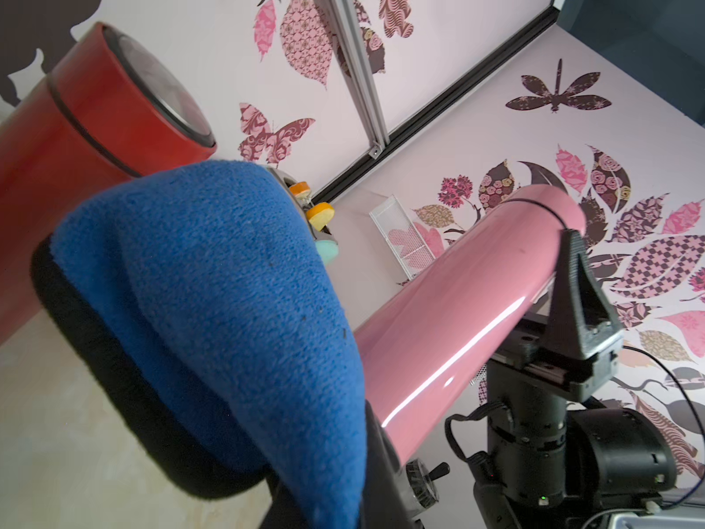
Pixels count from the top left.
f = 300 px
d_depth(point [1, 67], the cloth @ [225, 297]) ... 23 cm.
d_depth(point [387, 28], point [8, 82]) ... 23 cm.
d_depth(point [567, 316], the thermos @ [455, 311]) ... 4 cm.
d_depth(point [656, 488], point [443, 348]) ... 10 cm.
